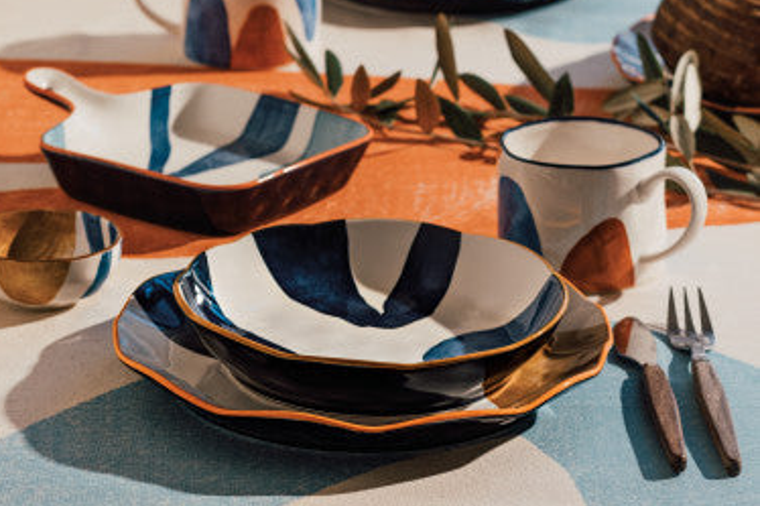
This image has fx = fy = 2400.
Input: I need to know if the point at (689, 407) is closer than 0.74 m to the camera.
A) No
B) Yes
Output: A)
Input: Estimate, in the real 3D scene, the distance from the plate with orange rim at (324, 429) to the point at (736, 472).
A) 0.10 m
B) 0.21 m
Output: B)
Input: What is the distance between the camera and the silver fork at (706, 378)?
A) 1.85 m
B) 1.31 m
Output: B)
Input: Would you say the white ceramic mug at (592, 198) lies more than 0.6 m from where the camera is?
A) No
B) Yes
Output: B)
Input: Give me the range from the camera to the plate with orange rim at (324, 429).
A) 0.36 m
B) 0.67 m
C) 0.20 m
D) 1.24 m
Output: D)
Input: how far is it the stacked plate at (362, 334) to the white ceramic mug at (592, 198)
A) 0.16 m
B) 0.09 m
Output: A)
